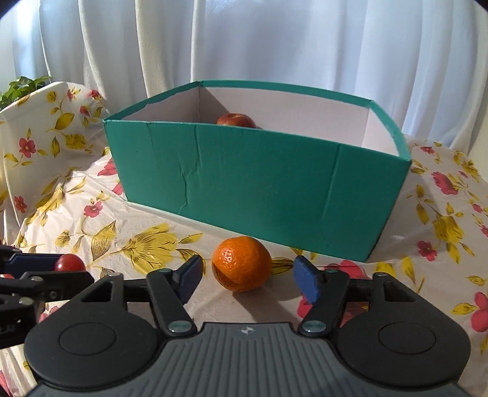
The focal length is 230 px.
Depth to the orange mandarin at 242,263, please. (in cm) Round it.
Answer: 15 centimeters
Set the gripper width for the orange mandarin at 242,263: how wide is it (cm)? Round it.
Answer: 4 centimeters
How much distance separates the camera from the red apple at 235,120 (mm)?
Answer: 317 millimeters
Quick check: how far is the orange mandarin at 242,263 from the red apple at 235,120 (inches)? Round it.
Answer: 9 inches
